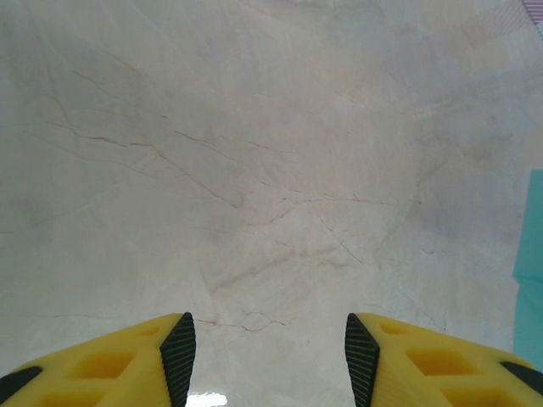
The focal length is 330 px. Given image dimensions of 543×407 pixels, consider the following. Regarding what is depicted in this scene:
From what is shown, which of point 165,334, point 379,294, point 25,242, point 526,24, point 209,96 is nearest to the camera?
point 165,334

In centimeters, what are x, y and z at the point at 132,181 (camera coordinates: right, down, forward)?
(-6.6, -1.1, 16.4)

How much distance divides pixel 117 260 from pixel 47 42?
4.03 inches

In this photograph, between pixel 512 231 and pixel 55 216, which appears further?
pixel 512 231

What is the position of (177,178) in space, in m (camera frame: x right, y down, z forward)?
(-0.048, -0.014, 0.178)

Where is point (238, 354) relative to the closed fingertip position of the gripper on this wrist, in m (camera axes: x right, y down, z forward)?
(-0.017, 0.053, 0.103)

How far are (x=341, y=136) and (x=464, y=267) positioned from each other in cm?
24.1

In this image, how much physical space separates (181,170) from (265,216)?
0.199 feet

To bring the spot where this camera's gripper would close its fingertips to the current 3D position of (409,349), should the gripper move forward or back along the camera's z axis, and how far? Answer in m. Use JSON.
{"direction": "back", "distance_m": 0.024}

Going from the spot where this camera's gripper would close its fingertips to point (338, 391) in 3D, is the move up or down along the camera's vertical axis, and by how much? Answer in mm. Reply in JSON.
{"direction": "down", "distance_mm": 103}

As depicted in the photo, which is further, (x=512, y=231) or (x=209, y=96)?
(x=512, y=231)

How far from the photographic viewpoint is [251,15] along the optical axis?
0.213 meters

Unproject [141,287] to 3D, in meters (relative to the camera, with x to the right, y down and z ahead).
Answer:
(-0.062, 0.041, 0.164)

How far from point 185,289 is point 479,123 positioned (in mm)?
430

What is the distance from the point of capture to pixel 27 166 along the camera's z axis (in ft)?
0.455

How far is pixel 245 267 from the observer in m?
0.201

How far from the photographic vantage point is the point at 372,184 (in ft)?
0.923

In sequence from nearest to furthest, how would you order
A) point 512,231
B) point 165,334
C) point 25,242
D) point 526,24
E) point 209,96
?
point 165,334, point 25,242, point 209,96, point 512,231, point 526,24

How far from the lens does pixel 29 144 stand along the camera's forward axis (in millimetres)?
140

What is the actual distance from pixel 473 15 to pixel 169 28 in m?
0.436

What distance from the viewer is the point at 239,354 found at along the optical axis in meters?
0.196

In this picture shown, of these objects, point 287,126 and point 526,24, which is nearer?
point 287,126

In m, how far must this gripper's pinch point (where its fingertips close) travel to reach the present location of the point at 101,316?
0.099

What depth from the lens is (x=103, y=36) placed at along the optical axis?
15.9 centimetres

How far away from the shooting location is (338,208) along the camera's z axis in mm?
254

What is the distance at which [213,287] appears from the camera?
0.616 ft

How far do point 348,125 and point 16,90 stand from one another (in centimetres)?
21.3
